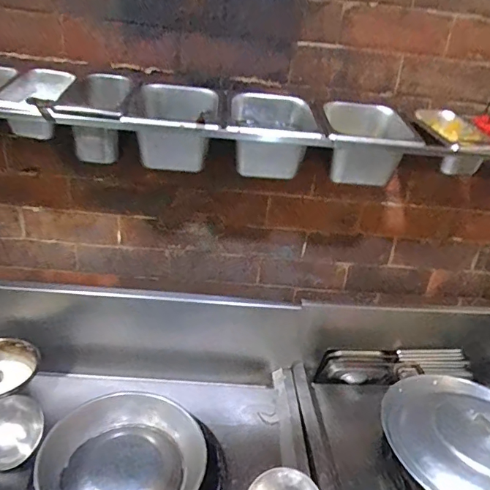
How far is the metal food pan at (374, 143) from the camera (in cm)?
77.2
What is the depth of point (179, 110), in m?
0.70
